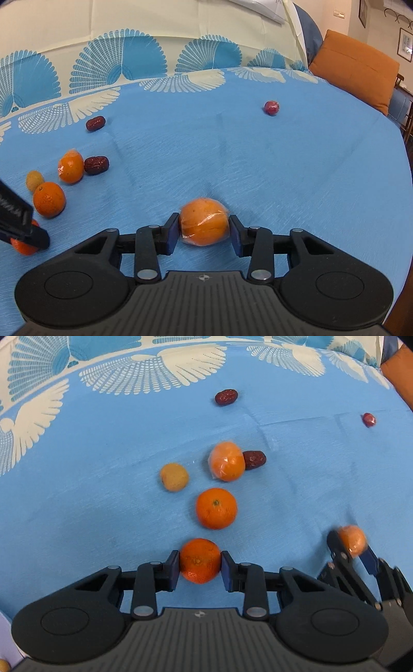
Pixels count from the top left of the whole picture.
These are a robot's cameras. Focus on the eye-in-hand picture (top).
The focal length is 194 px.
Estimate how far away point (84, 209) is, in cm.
15.9
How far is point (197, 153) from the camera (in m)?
0.234
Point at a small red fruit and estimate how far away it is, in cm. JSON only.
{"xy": [271, 107], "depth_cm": 35.5}
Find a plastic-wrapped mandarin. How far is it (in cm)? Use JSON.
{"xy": [203, 224], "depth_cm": 12.1}
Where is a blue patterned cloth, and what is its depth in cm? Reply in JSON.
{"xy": [284, 168], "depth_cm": 22.7}
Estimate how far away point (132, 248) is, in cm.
8.7
